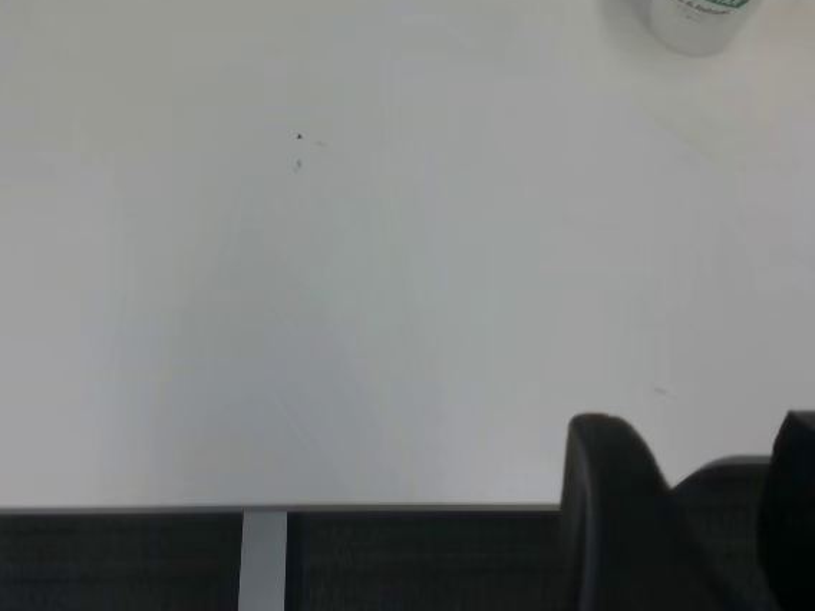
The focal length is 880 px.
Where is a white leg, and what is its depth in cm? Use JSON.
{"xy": [263, 560], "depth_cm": 122.9}
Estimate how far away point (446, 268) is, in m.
0.53
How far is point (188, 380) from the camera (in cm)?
50.0
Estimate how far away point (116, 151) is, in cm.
56.7
